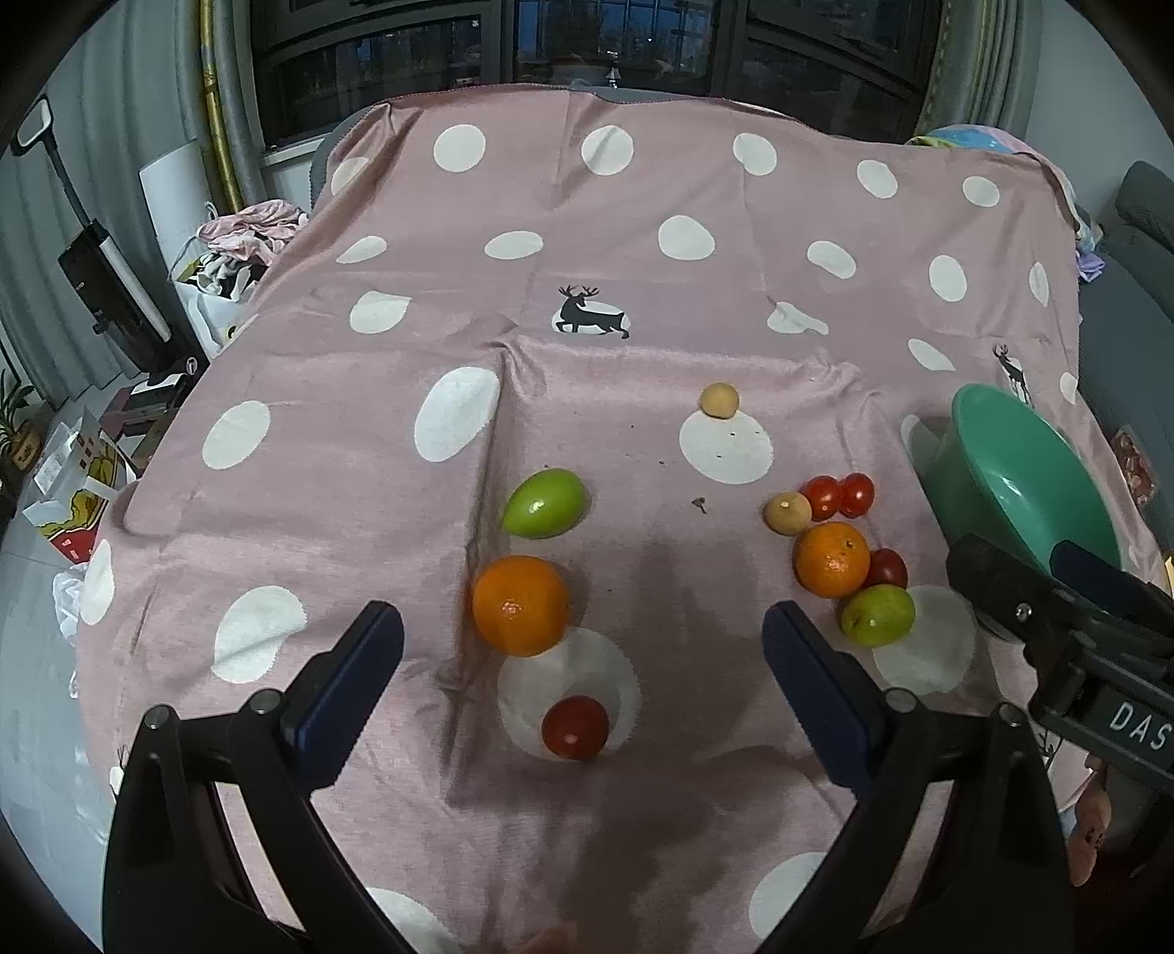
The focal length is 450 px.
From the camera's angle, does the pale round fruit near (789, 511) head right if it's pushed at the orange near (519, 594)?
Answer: No
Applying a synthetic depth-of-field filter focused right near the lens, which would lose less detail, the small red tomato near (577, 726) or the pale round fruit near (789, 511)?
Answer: The small red tomato
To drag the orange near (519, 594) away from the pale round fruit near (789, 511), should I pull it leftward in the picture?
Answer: Yes
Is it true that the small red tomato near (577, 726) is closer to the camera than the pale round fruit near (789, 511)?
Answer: Yes
